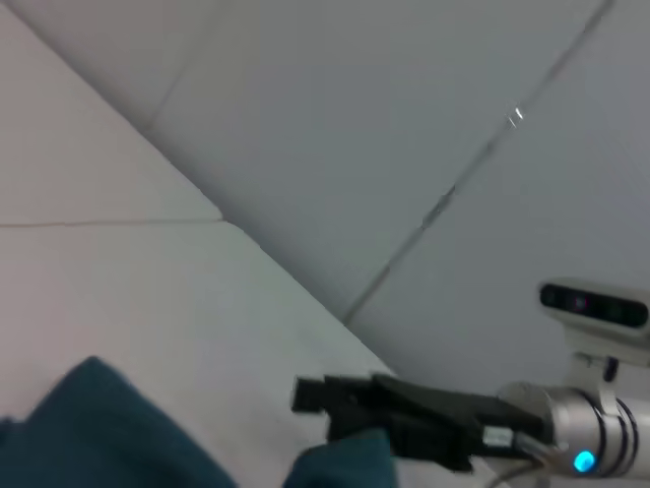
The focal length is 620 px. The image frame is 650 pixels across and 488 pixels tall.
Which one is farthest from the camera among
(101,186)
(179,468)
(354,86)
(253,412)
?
(354,86)

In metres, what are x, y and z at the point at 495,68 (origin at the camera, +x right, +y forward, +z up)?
(0.205, 0.723, 0.209)

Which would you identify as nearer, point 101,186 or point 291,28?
point 101,186

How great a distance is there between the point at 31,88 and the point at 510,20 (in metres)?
0.56

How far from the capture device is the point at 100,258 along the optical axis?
1.738 ft

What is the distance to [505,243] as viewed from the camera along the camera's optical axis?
74.0cm

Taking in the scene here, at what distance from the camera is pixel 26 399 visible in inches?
14.03

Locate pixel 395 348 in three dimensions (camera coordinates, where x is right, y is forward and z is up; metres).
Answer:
(0.099, 0.794, -0.128)

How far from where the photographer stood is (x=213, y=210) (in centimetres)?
80.4

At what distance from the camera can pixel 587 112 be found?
69.7 cm

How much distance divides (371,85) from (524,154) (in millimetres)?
203

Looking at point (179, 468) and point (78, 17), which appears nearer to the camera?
point (179, 468)

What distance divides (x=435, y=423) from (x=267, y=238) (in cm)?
50.2

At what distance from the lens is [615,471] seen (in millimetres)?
410

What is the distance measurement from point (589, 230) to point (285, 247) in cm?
37.2

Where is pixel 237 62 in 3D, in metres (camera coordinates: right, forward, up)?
(-0.108, 0.828, 0.248)

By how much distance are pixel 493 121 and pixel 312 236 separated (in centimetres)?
26.6

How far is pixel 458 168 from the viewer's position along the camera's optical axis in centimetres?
74.8

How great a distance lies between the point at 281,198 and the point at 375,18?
0.25m

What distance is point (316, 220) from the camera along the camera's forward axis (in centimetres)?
81.3

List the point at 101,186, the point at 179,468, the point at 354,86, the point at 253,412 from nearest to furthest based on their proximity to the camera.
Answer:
the point at 179,468 < the point at 253,412 < the point at 101,186 < the point at 354,86

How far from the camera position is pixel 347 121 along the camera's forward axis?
2.580 feet

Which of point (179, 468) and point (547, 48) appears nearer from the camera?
point (179, 468)
